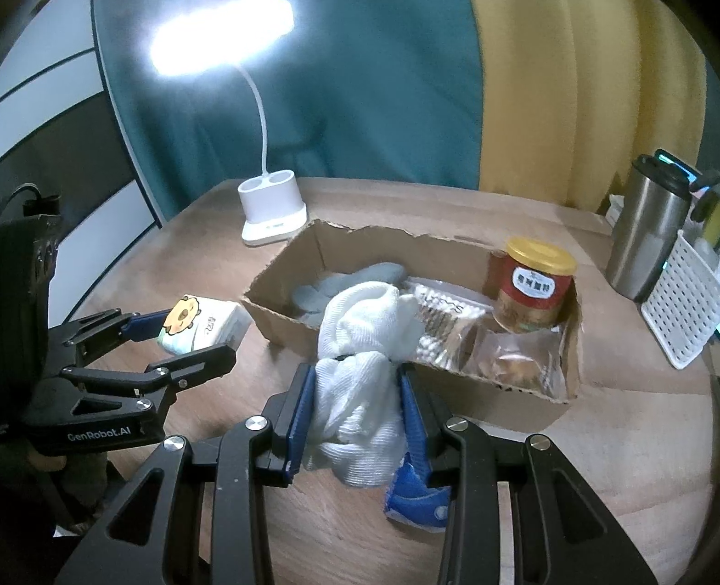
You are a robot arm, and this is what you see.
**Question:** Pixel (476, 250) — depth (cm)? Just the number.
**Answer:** 22.3

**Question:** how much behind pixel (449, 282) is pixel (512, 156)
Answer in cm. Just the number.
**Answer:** 10.7

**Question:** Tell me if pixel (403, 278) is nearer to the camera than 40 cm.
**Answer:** Yes.

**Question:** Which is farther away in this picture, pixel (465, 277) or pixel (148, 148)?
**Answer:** pixel (148, 148)

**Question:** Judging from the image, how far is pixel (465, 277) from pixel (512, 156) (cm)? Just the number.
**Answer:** 27.3

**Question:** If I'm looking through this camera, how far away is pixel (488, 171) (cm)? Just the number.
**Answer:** 40.3

